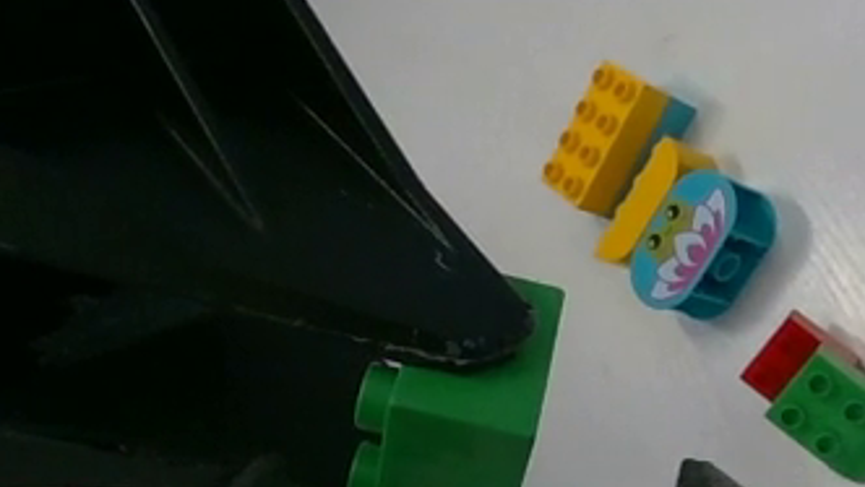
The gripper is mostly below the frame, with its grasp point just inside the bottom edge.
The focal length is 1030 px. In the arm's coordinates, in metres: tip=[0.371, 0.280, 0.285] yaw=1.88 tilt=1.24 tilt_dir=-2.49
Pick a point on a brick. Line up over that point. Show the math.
Brick: at (457, 423)
Where the gripper would land: (479, 478)
Error right in the image ≈ 0.013 m (as if seen from straight overhead; perspective puts the point's pixel left of the landing spot)
Error up in the image ≈ 0.005 m
Image right, in the arm's axes = (cos(yaw), sin(yaw)) = (cos(1.88), sin(1.88)) = (-0.304, 0.953)
Image up, in the arm's axes = (-sin(yaw), cos(yaw)) = (-0.953, -0.304)
Move = error right × image right + error up × image up = 0.013 × (-0.304, 0.953) + 0.005 × (-0.953, -0.304) = (-0.009, 0.011) m
New position = tip + move = (0.371, 0.280) + (-0.009, 0.011) = (0.362, 0.291) m
Distance to move = √((-0.009)² + 0.011²) = 0.014 m
Lined up before moving (within 0.02 m)? 0.014 < 0.02, so yes
